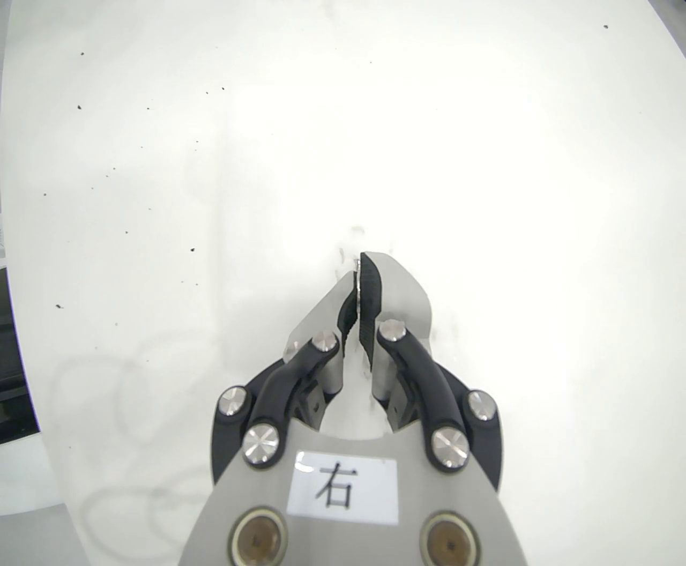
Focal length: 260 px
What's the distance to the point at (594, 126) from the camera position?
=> around 16.9cm
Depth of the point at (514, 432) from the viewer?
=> around 14.0cm
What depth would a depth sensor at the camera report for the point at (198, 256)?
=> around 14.8cm
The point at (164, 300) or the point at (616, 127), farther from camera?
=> the point at (616, 127)
